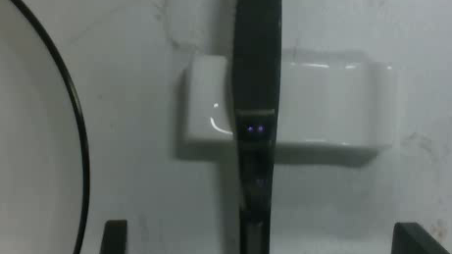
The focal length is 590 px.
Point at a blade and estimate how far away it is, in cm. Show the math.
Location: (256, 74)
Endpoints: (234, 112), (276, 114)
Size in pixels = √((276 − 234)² + (114 − 112)²) = 42 px
Actual size ≈ 1.4 cm
Depth = focal length × actual size / size in pixels = 590 × 1.4 / 42 = 19.7 cm
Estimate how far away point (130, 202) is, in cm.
22.0
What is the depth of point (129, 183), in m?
0.221
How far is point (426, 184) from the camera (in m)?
0.217
